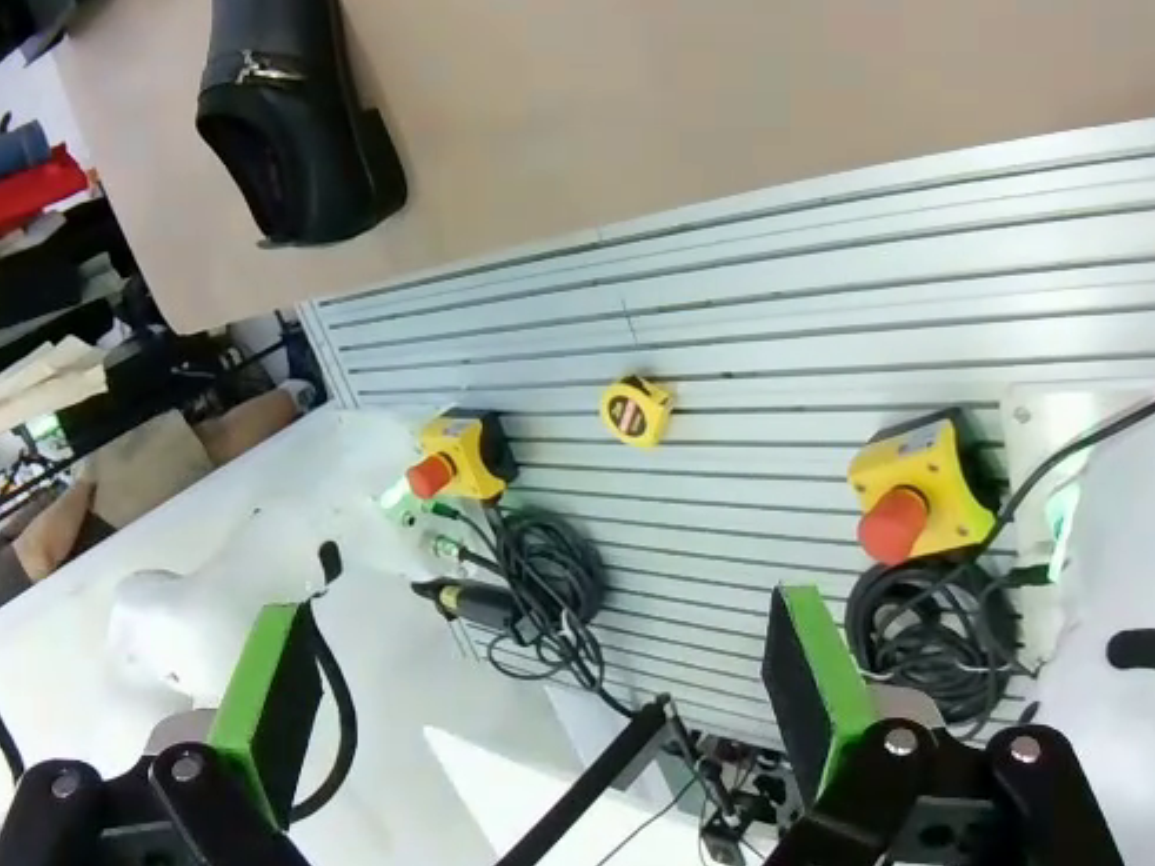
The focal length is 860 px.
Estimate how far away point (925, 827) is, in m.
0.089
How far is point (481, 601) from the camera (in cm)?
103.0
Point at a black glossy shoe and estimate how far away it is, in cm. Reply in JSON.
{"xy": [309, 158], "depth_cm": 51.7}
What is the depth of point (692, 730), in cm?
91.0
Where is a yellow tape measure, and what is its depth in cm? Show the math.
Position in the image: (633, 405)
Endpoints: (606, 396), (665, 425)
Size in pixels = sqrt((665 - 606)^2 + (425 - 396)^2) = 66 px
Physical size ≈ 5.7 cm
Depth = focal length * physical size / size in pixels = 860 * 5.7 / 66 = 74.3 cm
